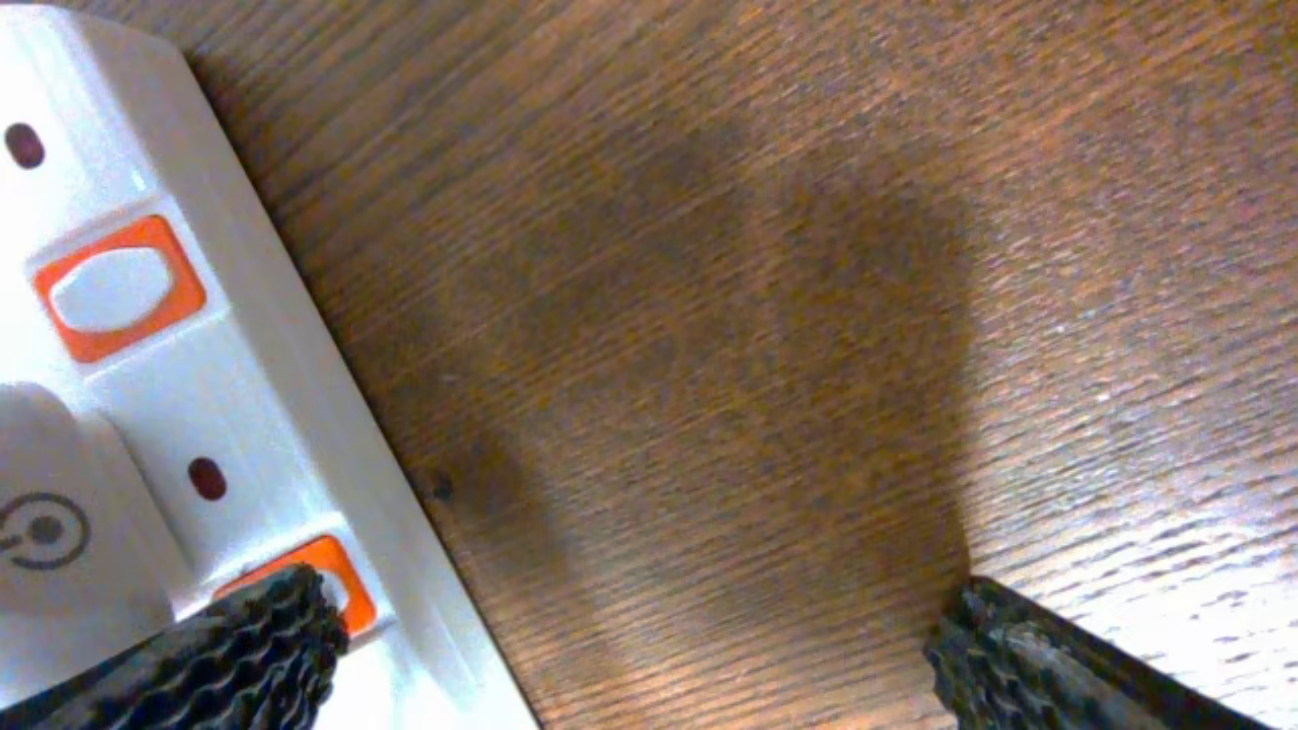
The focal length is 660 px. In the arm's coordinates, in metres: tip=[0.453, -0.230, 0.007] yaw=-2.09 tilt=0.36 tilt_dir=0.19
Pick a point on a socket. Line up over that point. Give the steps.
Socket: pixel (140, 439)
Spot straight below the gripper: (663, 561)
Error right in the picture ≈ -0.074 m
Error up in the picture ≈ 0.022 m
Picture right, in the arm's axes = (cos(yaw), sin(yaw)) = (cos(-2.09), sin(-2.09)) = (-0.496, -0.868)
Picture up, in the arm's axes = (-sin(yaw), cos(yaw)) = (0.868, -0.496)
Move = error right × picture right + error up × picture up = -0.074 × (-0.496, -0.868) + 0.022 × (0.868, -0.496) = (0.056, 0.053) m
Goal = tip + move = (0.453, -0.230) + (0.056, 0.053) = (0.509, -0.177) m
Distance to move = √(0.056² + 0.053²) = 0.077 m
Lined up to begin with (within 0.02 m)? 0.077 ≥ 0.02, so no
